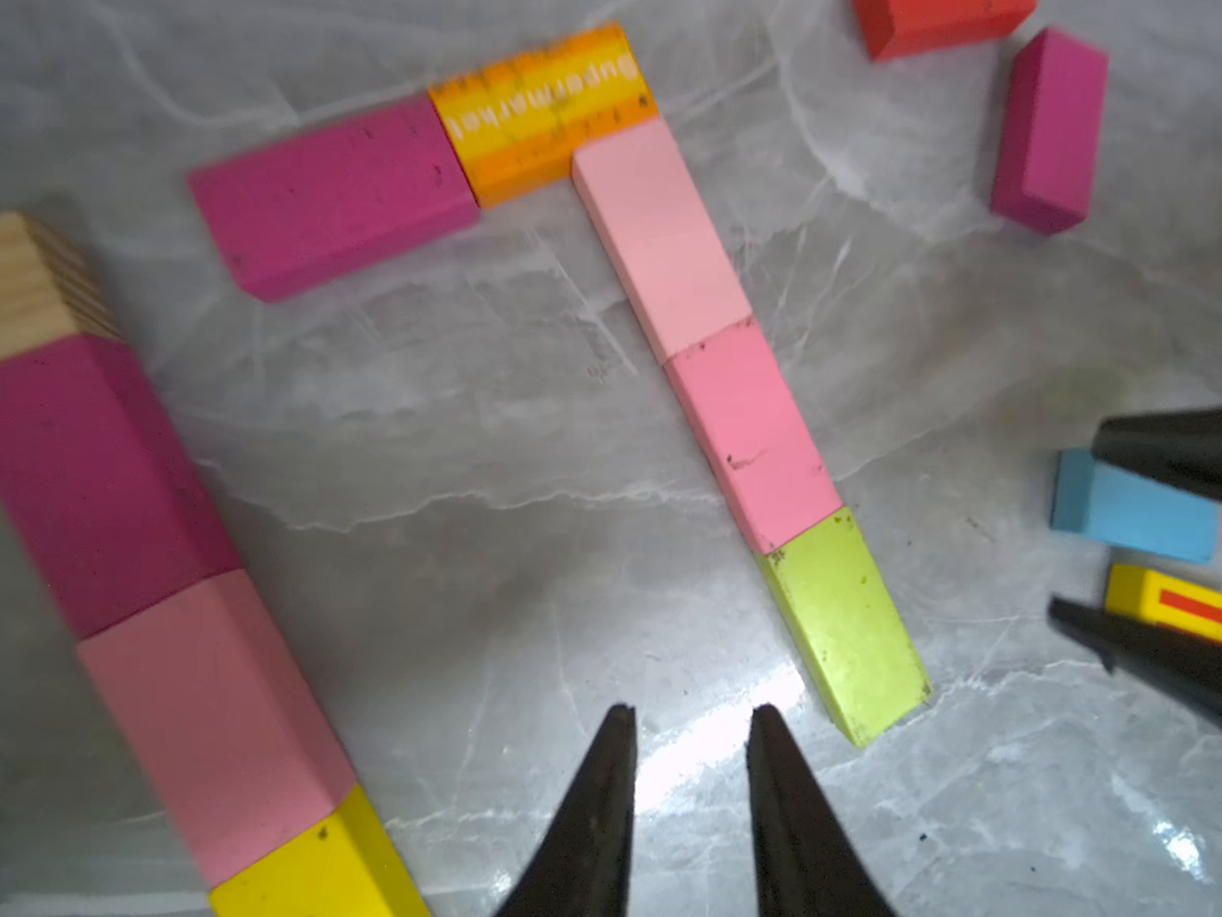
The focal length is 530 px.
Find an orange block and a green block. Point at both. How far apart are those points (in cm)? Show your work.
Orange block: pixel (543, 110), depth ≈ 14.6 cm
Green block: pixel (845, 624), depth ≈ 15.6 cm
Offset across the image ≈ 16.1 cm
Depth offset = 15.6 - 14.6 = 1.0 cm
Total distance = sqrt(offset across the image^2 + depth offset^2) = sqrt(16.1^2 + 1.0^2) = 16.1 cm
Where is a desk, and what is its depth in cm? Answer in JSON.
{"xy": [445, 465], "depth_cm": 14.9}
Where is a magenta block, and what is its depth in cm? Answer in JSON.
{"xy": [332, 191], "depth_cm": 13.3}
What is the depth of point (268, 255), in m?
0.13
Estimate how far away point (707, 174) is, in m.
0.17
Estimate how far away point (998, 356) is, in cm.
19.1
